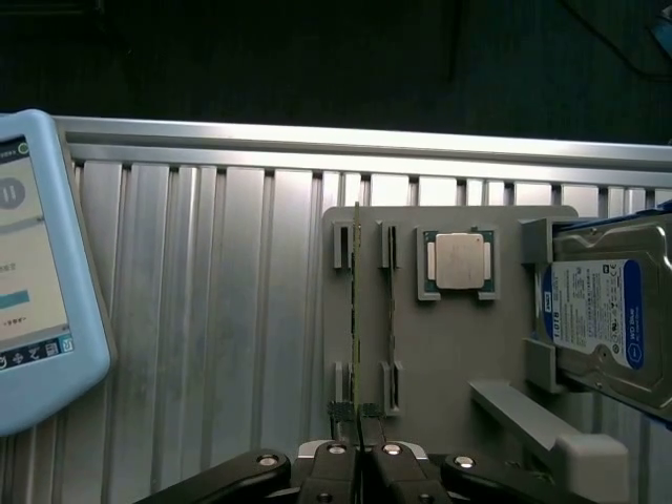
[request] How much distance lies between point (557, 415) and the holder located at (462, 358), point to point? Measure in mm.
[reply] 90
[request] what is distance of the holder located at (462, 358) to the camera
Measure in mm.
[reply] 331
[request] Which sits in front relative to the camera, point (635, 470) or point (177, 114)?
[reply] point (635, 470)
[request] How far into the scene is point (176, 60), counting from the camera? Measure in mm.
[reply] 1208
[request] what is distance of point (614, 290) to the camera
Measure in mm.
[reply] 235
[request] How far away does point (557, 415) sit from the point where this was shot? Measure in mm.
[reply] 331
